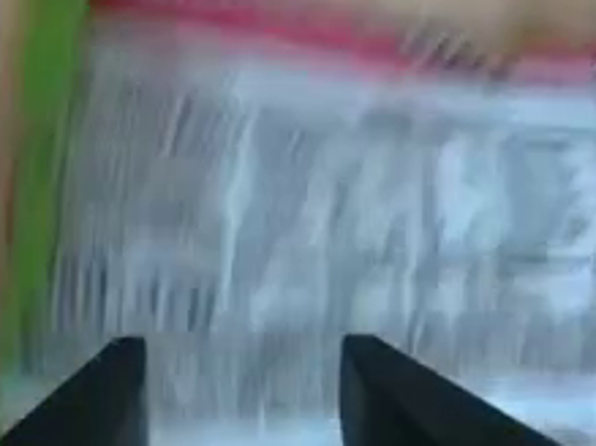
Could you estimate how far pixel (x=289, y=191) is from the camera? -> 13.8cm
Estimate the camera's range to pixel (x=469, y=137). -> 14.9cm
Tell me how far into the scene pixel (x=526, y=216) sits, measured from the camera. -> 15.6cm
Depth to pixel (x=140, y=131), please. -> 13.1cm
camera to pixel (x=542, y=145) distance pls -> 15.5cm
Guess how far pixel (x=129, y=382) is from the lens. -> 9.0cm
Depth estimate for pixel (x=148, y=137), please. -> 13.1cm
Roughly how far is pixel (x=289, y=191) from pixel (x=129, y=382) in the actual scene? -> 5.5cm
